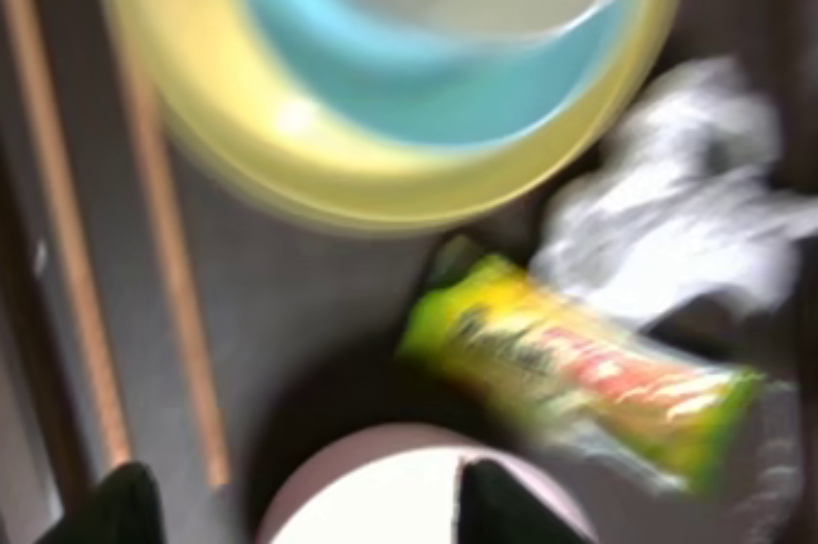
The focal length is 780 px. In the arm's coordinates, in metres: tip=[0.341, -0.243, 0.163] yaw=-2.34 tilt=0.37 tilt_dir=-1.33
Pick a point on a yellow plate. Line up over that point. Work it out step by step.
Yellow plate: pixel (337, 177)
Going straight down, the gripper lands at: (195, 256)
Gap right in the image ≈ 0.047 m
Gap up in the image ≈ 0.026 m
Image right, in the arm's axes = (cos(yaw), sin(yaw)) = (cos(-2.34), sin(-2.34)) = (-0.696, -0.718)
Image up, in the arm's axes = (-sin(yaw), cos(yaw)) = (0.718, -0.696)
Move = gap right × image right + gap up × image up = 0.047 × (-0.696, -0.718) + 0.026 × (0.718, -0.696) = (-0.014, -0.052) m
New position = tip + move = (0.341, -0.243) + (-0.014, -0.052) = (0.327, -0.295) m
Length of the move = √((-0.014)² + (-0.052)²) = 0.054 m
Lined up before moving (within 0.02 m)? 0.054 ≥ 0.02, so no
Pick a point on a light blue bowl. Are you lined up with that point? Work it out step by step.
Light blue bowl: pixel (440, 91)
Going straight down, the gripper lands at: (195, 256)
Gap right in the image ≈ 0.078 m
Gap up in the image ≈ 0.055 m
Image right, in the arm's axes = (cos(yaw), sin(yaw)) = (cos(-2.34), sin(-2.34)) = (-0.696, -0.718)
Image up, in the arm's axes = (-sin(yaw), cos(yaw)) = (0.718, -0.696)
Move = gap right × image right + gap up × image up = 0.078 × (-0.696, -0.718) + 0.055 × (0.718, -0.696) = (-0.015, -0.094) m
New position = tip + move = (0.341, -0.243) + (-0.015, -0.094) = (0.326, -0.337) m
Length of the move = √((-0.015)² + (-0.094)²) = 0.095 m
Lined up (within 0.02 m)? 0.095 ≥ 0.02, so no
